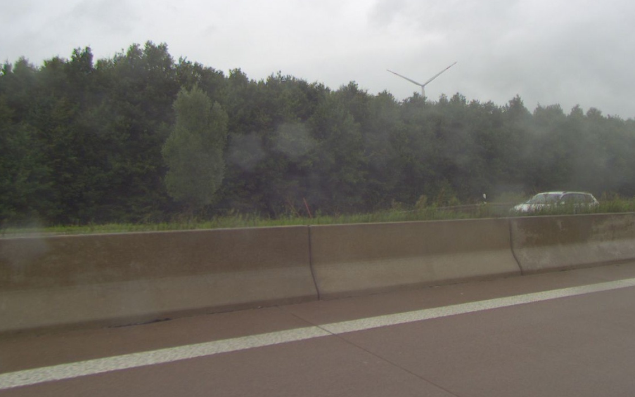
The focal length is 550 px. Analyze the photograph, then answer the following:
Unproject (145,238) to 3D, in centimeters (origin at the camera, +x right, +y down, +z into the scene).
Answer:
(-173, 38, 552)

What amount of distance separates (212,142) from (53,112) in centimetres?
1971

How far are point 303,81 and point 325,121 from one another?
10.4 meters

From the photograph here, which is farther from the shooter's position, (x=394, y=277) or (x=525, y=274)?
(x=525, y=274)

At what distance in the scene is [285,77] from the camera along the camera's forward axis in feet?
210

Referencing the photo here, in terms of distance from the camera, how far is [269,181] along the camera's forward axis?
2241 inches

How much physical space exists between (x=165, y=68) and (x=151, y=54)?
2651mm

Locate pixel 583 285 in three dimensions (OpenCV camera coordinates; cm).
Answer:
(348, 109, 735)

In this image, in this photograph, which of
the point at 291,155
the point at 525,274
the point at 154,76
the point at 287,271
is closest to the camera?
the point at 287,271

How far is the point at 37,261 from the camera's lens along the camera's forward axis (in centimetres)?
501

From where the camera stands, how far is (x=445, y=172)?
7396 centimetres

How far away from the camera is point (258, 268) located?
20.1 feet

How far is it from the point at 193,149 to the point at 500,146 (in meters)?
54.9

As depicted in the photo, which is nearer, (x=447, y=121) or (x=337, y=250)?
(x=337, y=250)

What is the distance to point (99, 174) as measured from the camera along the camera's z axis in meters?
49.4

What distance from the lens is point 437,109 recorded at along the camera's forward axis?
74112 mm

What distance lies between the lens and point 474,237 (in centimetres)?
798

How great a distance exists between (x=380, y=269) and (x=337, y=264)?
1.94 ft

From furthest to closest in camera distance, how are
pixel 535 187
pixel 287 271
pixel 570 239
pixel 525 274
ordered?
pixel 535 187, pixel 570 239, pixel 525 274, pixel 287 271

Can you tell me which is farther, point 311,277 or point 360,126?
point 360,126

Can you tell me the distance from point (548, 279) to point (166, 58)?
53.5m

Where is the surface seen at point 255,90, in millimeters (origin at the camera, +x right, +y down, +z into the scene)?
(-6634, -11122, 58019)

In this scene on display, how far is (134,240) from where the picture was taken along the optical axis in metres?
5.48
